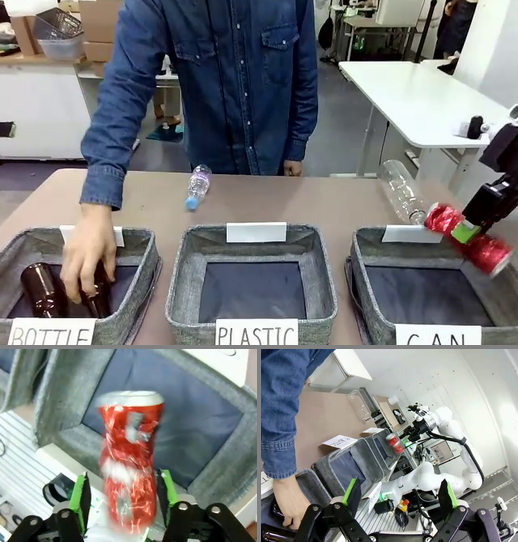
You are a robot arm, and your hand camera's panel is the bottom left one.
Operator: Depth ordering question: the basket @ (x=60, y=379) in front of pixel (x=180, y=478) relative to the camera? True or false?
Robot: True.
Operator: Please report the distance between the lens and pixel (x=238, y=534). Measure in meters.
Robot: 0.082 m.
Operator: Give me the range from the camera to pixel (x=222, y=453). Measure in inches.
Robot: 11.0 in.
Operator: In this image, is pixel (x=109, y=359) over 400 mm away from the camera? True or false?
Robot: False.
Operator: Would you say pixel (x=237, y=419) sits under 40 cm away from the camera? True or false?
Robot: True.
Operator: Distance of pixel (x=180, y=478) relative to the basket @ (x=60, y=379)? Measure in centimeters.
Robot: 22.4 cm.
